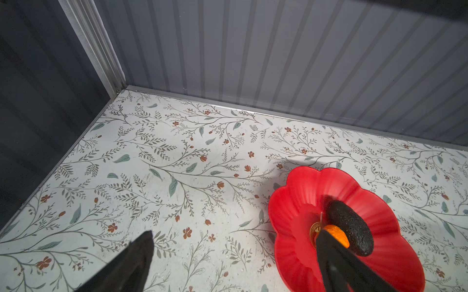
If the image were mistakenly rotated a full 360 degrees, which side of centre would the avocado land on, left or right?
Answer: right
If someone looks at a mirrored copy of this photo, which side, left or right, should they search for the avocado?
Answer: left
